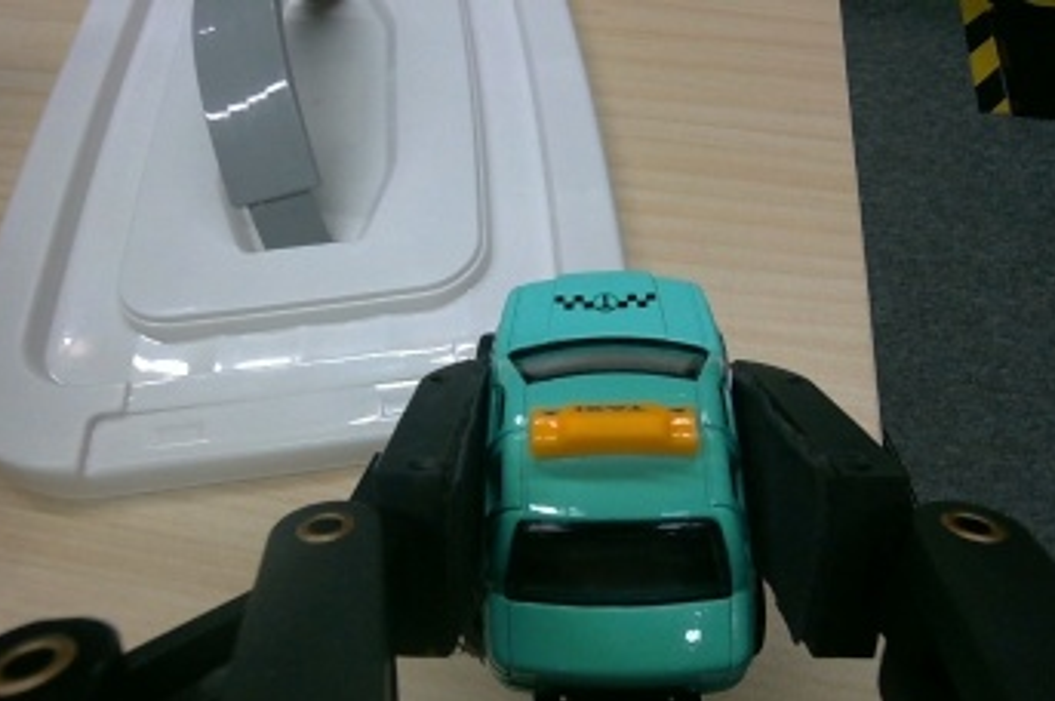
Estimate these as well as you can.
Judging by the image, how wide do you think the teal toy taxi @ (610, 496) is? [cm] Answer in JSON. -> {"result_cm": 3.3}
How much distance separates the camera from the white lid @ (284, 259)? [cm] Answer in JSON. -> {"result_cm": 17.6}
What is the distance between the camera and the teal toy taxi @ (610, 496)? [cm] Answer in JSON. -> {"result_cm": 8.2}
